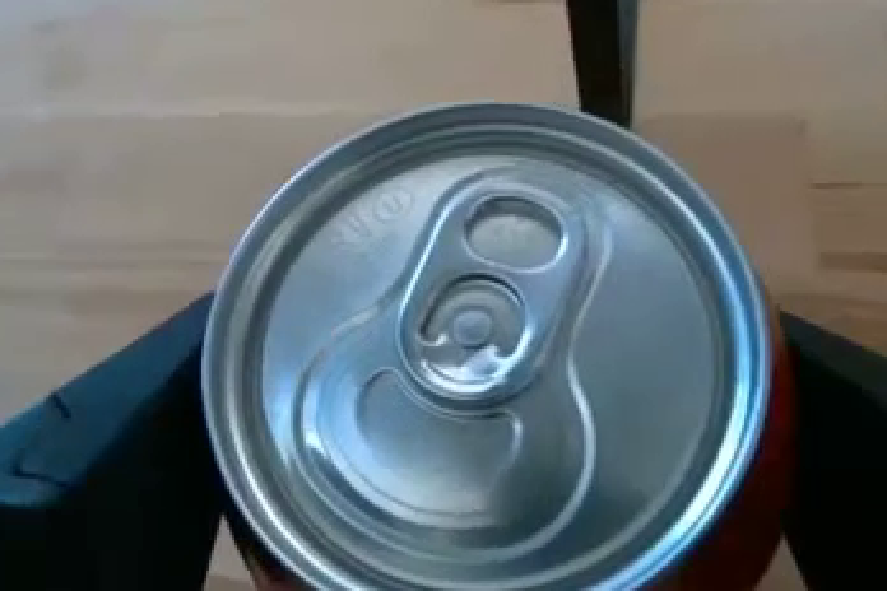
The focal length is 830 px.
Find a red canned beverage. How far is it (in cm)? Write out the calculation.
Pixel: (500, 388)
Edge pixels: (205, 378), (786, 378)
Span in pixels = 786 - 205 = 581 px
Real span ≈ 5.6 cm
Distance from the camera = focal length * real span / span in pixels = 830 * 5.6 / 581 = 8.0 cm
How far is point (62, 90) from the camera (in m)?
0.301
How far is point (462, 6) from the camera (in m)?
0.276
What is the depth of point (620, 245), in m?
0.087
